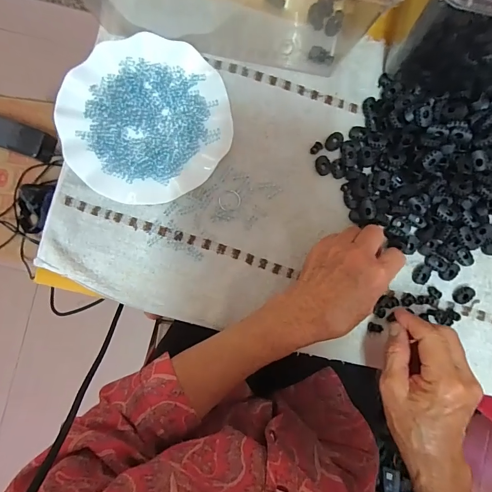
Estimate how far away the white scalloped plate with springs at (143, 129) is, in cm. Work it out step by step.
Opposite edges: (53, 120), (233, 121)
Real span ≈ 20.1 cm
Span in pixels = √((233 − 53)² + (121 − 120)²) = 180 px
Focal length ≈ 350 px
Depth = focal length × real span ÷ span in pixels = 350 × 20.1 ÷ 180 = 39.1 cm
